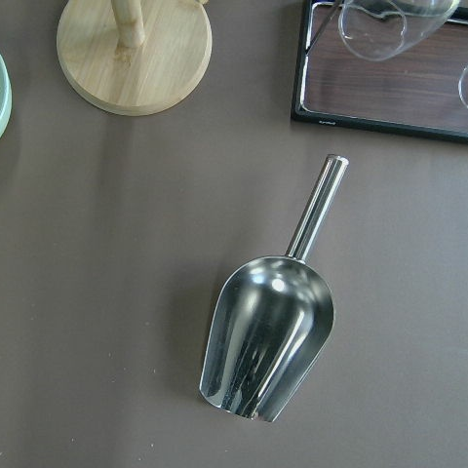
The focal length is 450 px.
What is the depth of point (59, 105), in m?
0.43
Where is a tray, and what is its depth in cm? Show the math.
Position in the image: (405, 95)
Endpoints: (297, 57), (459, 75)
Span in the image = √((459 - 297)² + (75 - 57)²) = 163 px
Actual span ≈ 16.1 cm
Distance from the camera = focal length · actual span / span in the image = 450 · 16.1 / 163 = 44.4 cm
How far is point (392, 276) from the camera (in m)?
0.42
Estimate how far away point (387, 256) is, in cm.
42.0
